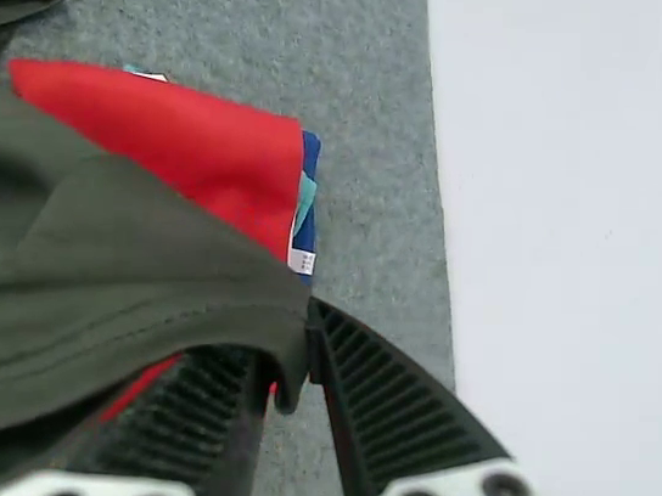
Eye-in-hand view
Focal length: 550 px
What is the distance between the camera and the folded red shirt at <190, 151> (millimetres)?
290
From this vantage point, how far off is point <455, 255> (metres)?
0.534
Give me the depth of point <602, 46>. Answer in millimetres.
435
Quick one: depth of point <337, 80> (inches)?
18.9
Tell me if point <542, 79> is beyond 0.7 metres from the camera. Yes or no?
No.
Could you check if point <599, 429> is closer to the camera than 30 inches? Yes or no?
Yes.
